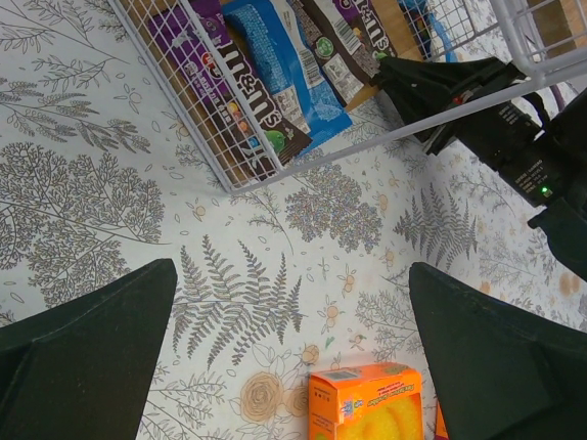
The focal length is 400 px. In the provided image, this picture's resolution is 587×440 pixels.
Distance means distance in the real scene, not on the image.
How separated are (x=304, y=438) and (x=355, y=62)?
34.0 cm

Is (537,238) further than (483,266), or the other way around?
(537,238)

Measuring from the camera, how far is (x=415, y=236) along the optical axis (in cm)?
44.9

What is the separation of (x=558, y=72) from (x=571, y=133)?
0.250 m

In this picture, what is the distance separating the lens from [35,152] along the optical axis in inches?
9.96

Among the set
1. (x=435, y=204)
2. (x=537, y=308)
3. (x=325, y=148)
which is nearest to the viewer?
(x=325, y=148)

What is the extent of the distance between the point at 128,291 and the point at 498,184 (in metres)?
0.560

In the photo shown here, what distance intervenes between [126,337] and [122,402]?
17 millimetres

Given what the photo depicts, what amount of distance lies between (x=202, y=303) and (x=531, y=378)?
0.262m

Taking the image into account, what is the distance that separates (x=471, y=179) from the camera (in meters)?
0.520

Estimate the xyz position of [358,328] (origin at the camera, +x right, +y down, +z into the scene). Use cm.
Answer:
(6.4, 10.6, 39.1)

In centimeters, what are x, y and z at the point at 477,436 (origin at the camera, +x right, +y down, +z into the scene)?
(4.4, 5.1, 9.4)

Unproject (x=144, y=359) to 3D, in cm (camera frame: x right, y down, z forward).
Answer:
(-4.6, 4.3, 12.2)

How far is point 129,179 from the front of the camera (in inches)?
11.17

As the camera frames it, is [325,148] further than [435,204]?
No

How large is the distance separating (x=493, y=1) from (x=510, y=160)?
28.1 centimetres

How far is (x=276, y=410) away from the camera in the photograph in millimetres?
333

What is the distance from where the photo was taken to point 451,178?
0.495 metres

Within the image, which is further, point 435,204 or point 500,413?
point 435,204

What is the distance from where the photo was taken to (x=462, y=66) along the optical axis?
394mm

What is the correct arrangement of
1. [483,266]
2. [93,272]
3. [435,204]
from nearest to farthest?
[93,272] < [435,204] < [483,266]

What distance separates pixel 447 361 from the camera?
0.370 ft

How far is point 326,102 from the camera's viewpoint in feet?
1.162
